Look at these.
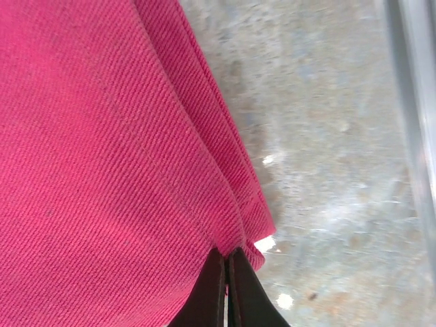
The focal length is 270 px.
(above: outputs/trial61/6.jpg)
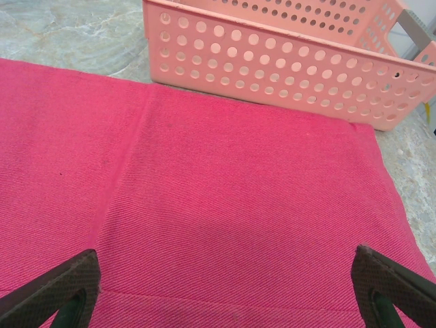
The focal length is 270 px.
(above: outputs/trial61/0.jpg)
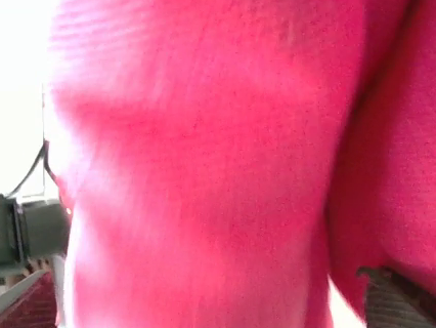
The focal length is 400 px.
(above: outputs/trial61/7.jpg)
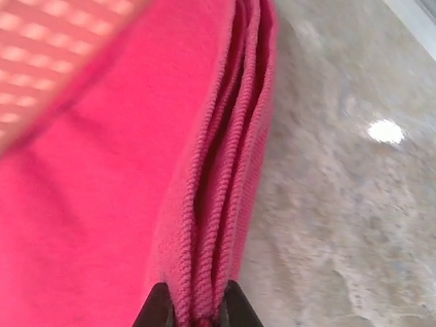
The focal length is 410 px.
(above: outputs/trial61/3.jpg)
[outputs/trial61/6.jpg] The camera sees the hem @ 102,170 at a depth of 9 cm.
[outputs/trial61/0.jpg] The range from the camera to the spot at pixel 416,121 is 33 cm.
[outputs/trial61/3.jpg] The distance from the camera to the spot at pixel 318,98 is 18 cm.
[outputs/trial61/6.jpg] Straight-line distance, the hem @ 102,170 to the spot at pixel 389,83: 11 cm.
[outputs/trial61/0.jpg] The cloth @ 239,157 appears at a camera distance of 23 cm.
